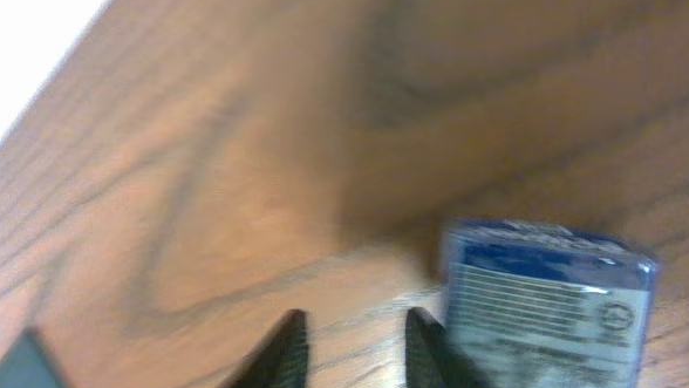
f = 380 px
1. Please give distance of the small blue packet located at 548,305 from the spot at 132,65. In m, please.
0.15 m
2. What depth would a depth sensor at the camera report for the spot at 132,65 in m?
0.14 m
3. Of the small blue packet located at 548,305 and the spot at 198,209, which one is farther from the camera?
the spot at 198,209
